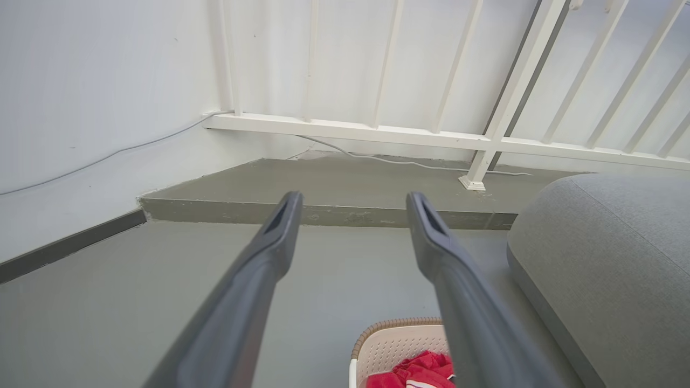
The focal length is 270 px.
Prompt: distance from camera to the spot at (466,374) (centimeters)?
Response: 6.1 centimeters

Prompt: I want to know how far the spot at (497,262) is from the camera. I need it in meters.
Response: 0.736 meters

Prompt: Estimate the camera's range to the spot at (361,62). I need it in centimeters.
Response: 85.1 centimeters

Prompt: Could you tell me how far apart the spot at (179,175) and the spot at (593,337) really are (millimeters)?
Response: 978 millimeters

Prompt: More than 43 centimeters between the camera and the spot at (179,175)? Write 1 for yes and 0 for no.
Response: 1

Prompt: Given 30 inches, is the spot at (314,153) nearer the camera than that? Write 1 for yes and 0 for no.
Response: 0

